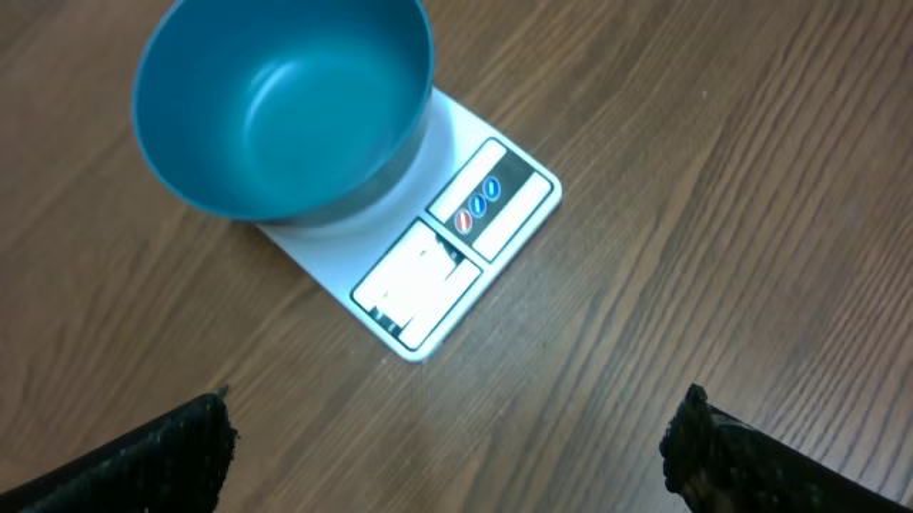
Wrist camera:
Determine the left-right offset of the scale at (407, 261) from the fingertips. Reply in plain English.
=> It's 3 centimetres left.
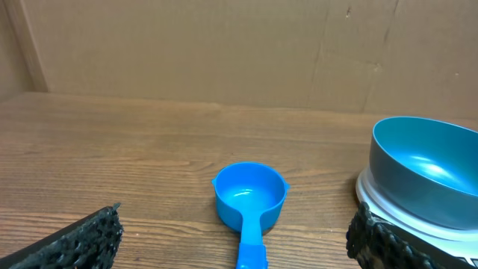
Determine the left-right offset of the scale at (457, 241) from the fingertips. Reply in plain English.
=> It's 23 centimetres right.
